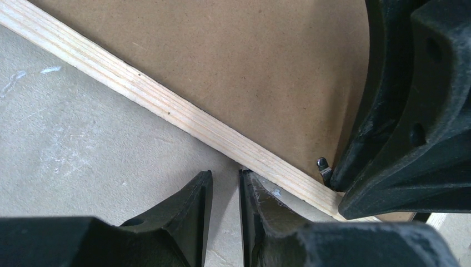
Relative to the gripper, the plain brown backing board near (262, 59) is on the right.
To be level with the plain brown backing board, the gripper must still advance 0.048 m.
